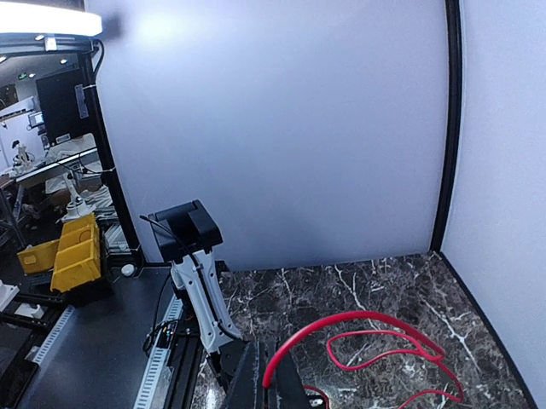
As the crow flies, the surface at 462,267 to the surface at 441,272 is 6.9 cm.
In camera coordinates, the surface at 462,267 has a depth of 72.0 cm.
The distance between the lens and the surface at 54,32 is 42.2 cm.
